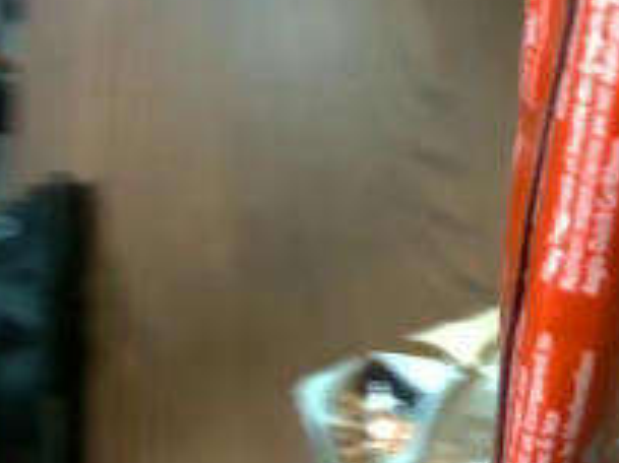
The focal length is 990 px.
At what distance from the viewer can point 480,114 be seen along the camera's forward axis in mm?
409

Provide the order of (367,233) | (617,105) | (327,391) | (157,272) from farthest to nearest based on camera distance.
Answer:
(157,272) > (367,233) > (327,391) > (617,105)

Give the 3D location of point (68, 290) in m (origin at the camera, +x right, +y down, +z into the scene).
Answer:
(-0.108, 0.028, 0.506)

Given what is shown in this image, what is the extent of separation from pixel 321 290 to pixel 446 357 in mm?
94

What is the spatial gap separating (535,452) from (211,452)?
36.9cm

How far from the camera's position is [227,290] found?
0.46m

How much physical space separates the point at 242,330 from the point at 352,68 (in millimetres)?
130

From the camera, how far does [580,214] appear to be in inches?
2.34

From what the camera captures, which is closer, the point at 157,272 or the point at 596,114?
the point at 596,114

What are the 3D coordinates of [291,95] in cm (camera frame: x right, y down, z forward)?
(-0.6, -6.5, 48.7)

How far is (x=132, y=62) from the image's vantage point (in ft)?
1.90

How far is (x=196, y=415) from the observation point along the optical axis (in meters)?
0.44

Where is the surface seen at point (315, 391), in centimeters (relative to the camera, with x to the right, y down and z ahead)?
(0.4, 5.6, 35.4)

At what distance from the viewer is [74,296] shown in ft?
1.66

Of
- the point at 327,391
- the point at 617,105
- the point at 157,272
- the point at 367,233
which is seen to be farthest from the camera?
the point at 157,272

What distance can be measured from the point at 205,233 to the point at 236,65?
9.4 centimetres

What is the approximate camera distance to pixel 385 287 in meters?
0.40

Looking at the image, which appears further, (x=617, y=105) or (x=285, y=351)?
(x=285, y=351)

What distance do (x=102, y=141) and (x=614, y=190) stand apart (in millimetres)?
525

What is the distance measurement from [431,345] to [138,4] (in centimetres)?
33.5

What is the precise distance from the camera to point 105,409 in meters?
0.48

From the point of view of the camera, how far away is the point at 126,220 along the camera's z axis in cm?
52.4
